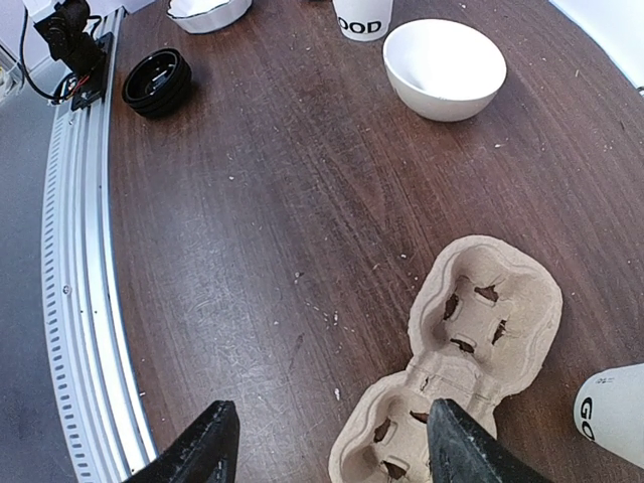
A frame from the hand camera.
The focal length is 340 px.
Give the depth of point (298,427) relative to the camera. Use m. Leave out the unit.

0.245

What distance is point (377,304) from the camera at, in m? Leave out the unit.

0.271

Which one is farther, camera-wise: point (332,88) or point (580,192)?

point (332,88)

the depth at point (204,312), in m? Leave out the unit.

0.287

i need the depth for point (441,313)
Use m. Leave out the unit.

0.234

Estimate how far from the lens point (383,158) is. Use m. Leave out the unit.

0.313

